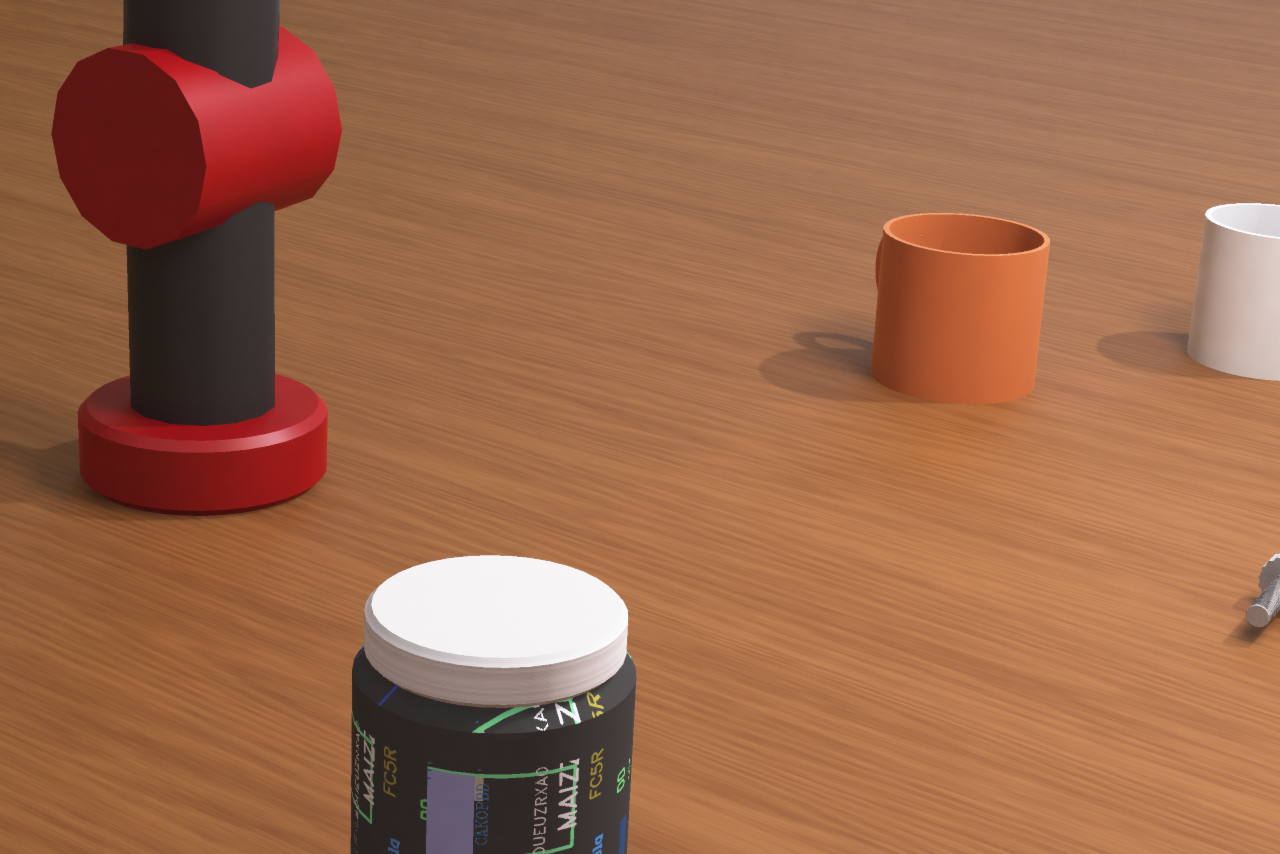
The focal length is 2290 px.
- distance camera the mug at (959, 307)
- ~3.9 ft
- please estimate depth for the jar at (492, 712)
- ~2.0 ft
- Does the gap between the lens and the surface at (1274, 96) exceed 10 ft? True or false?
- False
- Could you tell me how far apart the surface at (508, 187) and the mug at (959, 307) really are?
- ~1.6 ft
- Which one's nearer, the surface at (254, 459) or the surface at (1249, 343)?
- The surface at (254, 459)
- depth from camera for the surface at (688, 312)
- ~4.4 ft
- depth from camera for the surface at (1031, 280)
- ~3.9 ft
